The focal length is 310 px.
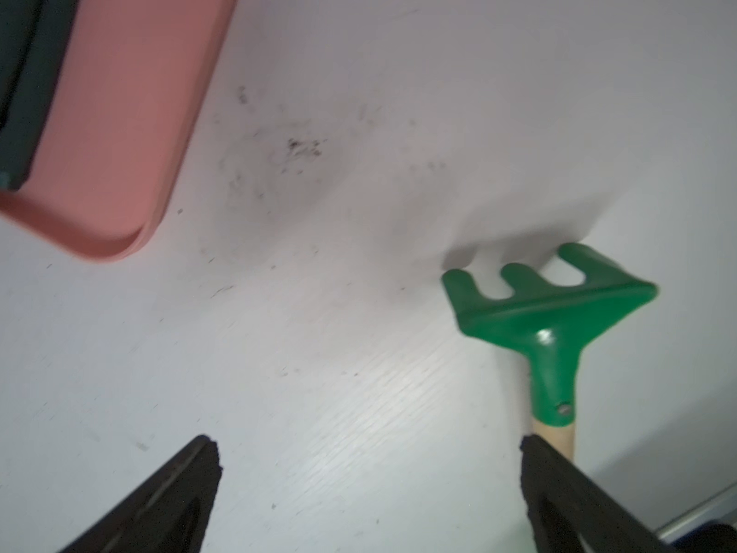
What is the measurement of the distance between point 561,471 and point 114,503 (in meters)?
0.264

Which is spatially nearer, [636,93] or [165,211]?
[636,93]

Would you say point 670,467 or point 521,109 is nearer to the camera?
point 521,109

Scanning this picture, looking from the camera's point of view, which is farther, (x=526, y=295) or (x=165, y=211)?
(x=165, y=211)

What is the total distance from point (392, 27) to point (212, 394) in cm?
20.3

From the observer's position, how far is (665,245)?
0.148 meters

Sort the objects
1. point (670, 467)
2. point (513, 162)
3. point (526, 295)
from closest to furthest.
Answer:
1. point (526, 295)
2. point (513, 162)
3. point (670, 467)

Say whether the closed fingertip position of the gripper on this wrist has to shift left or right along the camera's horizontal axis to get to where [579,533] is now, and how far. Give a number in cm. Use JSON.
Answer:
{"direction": "right", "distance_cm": 4.8}

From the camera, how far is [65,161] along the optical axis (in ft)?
0.528

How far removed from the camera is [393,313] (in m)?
0.165

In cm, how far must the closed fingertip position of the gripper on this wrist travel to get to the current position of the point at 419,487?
11.3

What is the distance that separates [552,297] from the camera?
123 millimetres

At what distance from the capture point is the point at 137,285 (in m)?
0.172

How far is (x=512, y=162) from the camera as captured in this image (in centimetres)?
14.8

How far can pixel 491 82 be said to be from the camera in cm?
14.3

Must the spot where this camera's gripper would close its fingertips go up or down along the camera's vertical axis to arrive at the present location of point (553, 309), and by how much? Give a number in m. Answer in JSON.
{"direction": "up", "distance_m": 0.038}

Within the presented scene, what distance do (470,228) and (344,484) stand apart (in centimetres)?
15.5

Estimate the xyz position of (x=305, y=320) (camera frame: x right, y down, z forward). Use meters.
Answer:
(-0.034, 0.022, 0.169)

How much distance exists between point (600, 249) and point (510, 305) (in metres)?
0.066

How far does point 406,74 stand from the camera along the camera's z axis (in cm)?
14.5

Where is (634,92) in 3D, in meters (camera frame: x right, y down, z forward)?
(0.119, -0.076, 0.139)

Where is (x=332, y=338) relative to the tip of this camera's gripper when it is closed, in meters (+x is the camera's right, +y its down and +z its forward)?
(-0.019, -0.018, 0.074)

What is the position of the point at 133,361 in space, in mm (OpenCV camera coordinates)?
(-138, 47, 181)

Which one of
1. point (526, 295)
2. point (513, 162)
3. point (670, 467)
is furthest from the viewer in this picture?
point (670, 467)

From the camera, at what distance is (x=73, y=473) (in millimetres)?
200

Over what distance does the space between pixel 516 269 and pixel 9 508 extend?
353 mm
